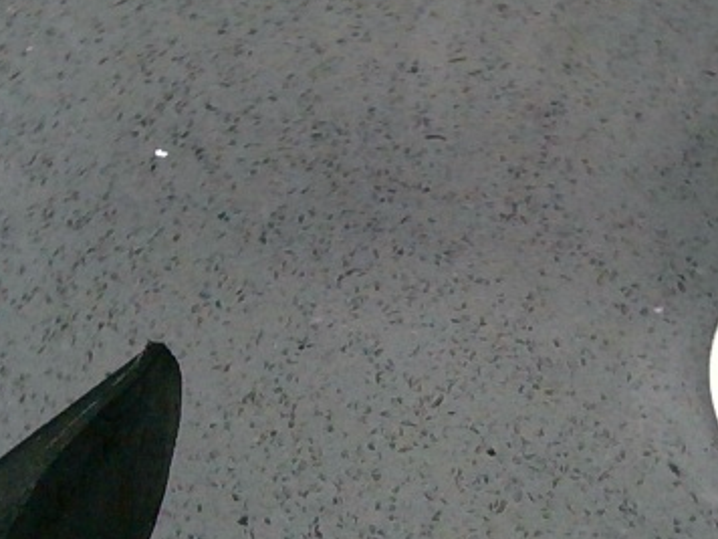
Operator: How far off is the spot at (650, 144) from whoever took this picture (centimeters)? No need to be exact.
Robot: 27 cm or so.
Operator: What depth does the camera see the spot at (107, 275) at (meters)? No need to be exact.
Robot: I'd estimate 0.27 m.
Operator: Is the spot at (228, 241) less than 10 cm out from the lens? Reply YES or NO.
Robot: NO.
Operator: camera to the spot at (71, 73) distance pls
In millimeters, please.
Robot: It's 291 mm away.
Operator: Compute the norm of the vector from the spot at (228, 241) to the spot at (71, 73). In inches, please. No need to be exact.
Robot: Approximately 3 in.
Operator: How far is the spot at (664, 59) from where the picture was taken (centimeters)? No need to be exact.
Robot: Roughly 28 cm.
